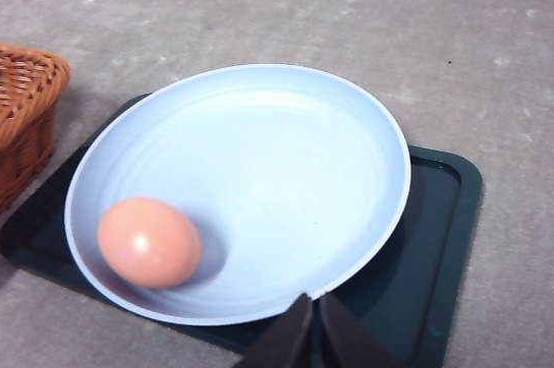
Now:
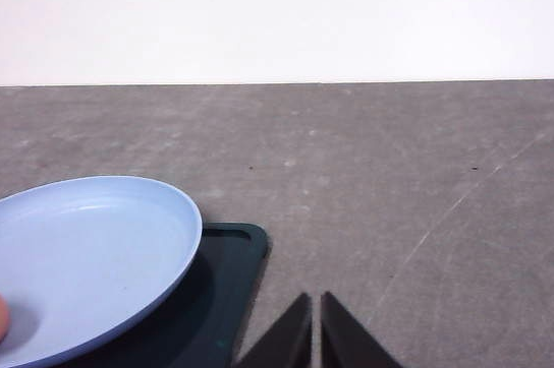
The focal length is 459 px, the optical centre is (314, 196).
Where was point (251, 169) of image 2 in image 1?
[450, 64]
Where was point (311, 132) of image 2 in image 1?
[529, 13]
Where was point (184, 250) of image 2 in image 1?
[389, 191]
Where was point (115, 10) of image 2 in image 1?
out of view
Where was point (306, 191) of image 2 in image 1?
[526, 110]
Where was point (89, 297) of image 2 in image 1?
[276, 226]
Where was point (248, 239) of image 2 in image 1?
[458, 179]
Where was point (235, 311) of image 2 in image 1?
[449, 286]
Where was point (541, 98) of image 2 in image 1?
out of view
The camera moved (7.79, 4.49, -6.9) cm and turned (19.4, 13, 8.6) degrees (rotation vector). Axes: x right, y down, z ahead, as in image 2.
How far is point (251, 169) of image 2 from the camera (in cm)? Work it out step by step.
Match in image 1: (450, 64)
Lens distortion: small
Without the rotation = (450, 64) rotated by (-19.4, -13, -8.6) degrees = (330, 215)
Parallax in x = 330 - 251 = 79 px
Pixels from centre = 330 - 314 = 16 px
Depth = (focal length * move right - pixels from centre * move ahead) / parallax = (459 * 7.79 - 16 * (-6.9)) / 79 = (3575.61 - (-110.4)) / 79 = 3686.01 / 79 = 46.7 cm
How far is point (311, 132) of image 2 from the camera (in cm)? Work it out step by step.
Match in image 1: (529, 13)
Lens distortion: small
Without the rotation = (529, 13) rotated by (-19.4, -13, -8.6) degrees = (387, 165)
Parallax in x = 387 - 311 = 76 px
Pixels from centre = 387 - 314 = 73 px
Depth = (focal length * move right - pixels from centre * move ahead) / parallax = (459 * 7.79 - 73 * (-6.9)) / 76 = (3575.61 - (-503.7)) / 76 = 4079.31 / 76 = 53.7 cm
